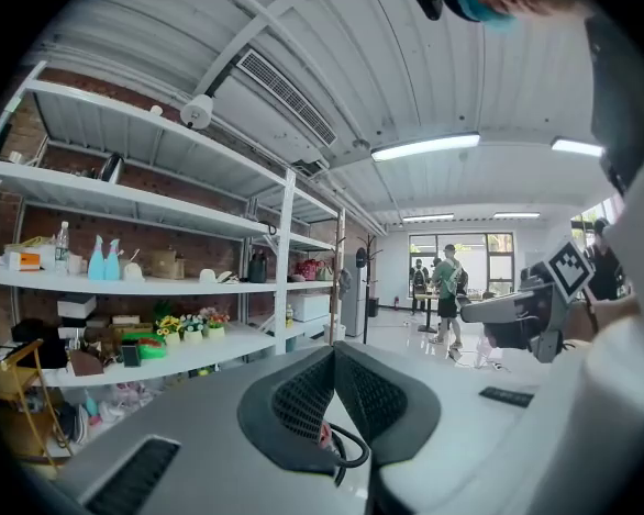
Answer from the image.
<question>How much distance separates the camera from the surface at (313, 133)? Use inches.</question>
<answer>The camera is 63.4in from the surface at (313, 133).</answer>
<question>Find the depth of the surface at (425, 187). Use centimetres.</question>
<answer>It's 284.6cm away.</answer>
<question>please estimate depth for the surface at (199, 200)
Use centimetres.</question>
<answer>That's 129.1cm.</answer>
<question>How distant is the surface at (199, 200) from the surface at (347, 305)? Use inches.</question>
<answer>roughly 99.5in</answer>
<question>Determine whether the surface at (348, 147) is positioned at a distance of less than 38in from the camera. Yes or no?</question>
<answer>No.</answer>
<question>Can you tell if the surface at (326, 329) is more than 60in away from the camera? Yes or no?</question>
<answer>Yes.</answer>
